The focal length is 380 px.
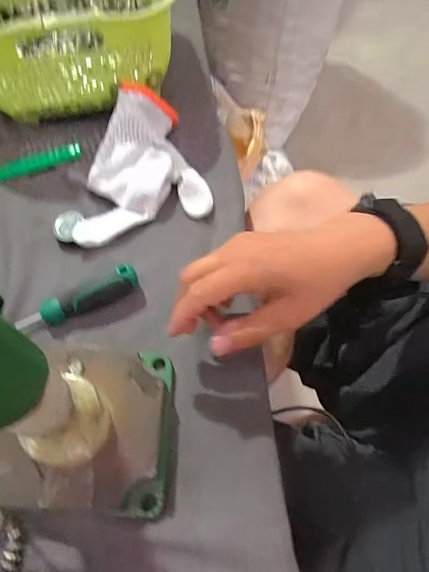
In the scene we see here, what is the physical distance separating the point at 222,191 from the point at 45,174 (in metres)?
0.19

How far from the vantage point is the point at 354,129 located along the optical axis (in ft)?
5.94

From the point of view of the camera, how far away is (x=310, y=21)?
3.729ft

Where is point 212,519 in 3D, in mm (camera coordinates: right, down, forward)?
(-3, 163, 251)

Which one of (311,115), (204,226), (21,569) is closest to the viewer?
(21,569)

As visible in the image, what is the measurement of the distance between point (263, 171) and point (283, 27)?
1.256 ft

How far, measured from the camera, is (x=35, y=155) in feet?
1.37

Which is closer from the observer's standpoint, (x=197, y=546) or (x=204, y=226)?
(x=197, y=546)

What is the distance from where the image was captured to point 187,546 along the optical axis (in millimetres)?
240

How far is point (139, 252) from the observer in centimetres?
36.7

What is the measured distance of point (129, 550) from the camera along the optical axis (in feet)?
0.78

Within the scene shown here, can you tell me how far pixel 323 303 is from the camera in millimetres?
263

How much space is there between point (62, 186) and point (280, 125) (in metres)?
1.19

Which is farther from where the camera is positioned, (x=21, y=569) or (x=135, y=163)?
(x=135, y=163)

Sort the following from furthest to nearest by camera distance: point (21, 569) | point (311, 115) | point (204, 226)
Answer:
point (311, 115), point (204, 226), point (21, 569)

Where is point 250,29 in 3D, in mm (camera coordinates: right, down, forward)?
(93, -713, 1143)

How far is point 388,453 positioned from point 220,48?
46.36 inches

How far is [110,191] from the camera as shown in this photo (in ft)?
1.26

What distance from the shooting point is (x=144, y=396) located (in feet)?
0.87

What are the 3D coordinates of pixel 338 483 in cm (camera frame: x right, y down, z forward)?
(12.7, 20.6, 39.1)

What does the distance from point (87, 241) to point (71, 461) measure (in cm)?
20.1

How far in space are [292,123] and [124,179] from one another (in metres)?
1.21

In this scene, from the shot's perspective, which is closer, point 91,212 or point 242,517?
point 242,517
